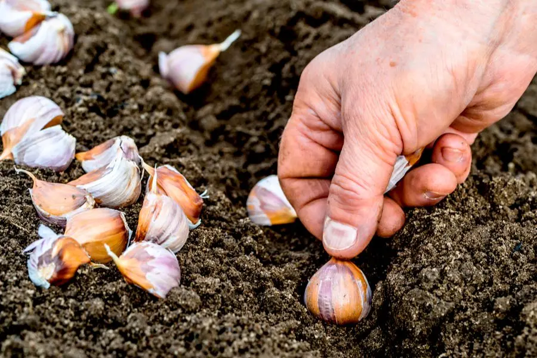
the garlic clove at (x=161, y=221) camera range: 14 in
